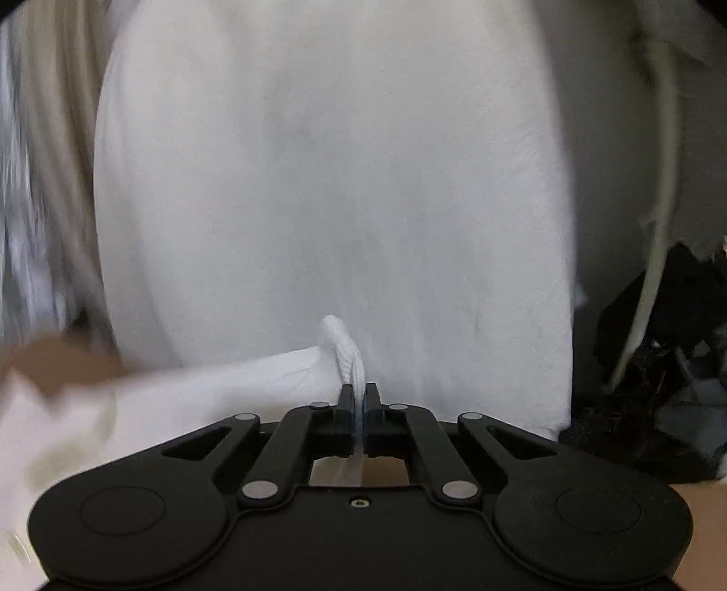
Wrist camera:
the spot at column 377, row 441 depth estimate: 10 cm.
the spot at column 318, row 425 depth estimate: 10 cm.
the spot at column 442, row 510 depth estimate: 5 cm.
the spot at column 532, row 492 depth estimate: 5 cm.
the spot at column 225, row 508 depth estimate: 5 cm.
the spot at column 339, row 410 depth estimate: 10 cm.
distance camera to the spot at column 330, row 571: 4 cm.
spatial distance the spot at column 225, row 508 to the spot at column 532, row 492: 6 cm.
